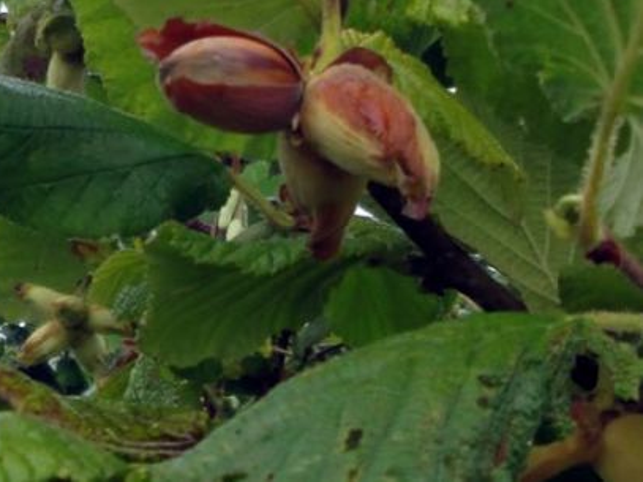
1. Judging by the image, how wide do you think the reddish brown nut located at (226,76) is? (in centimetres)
About 1.8 centimetres.
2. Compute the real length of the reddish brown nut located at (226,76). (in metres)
About 0.031 metres.
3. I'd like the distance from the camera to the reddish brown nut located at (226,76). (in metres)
About 0.475 metres.
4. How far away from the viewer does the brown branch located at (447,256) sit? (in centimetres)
About 53.3 centimetres.
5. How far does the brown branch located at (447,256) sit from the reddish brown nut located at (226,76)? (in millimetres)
About 80 millimetres.
